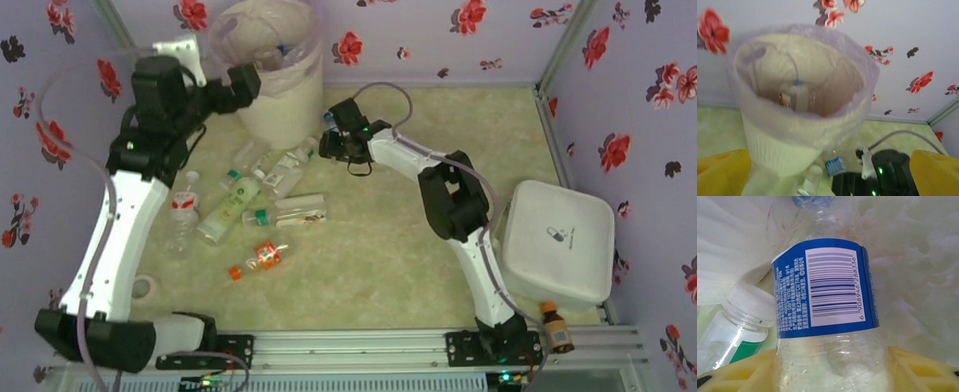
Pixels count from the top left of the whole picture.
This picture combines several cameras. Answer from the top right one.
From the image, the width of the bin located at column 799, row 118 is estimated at 25.5 centimetres.
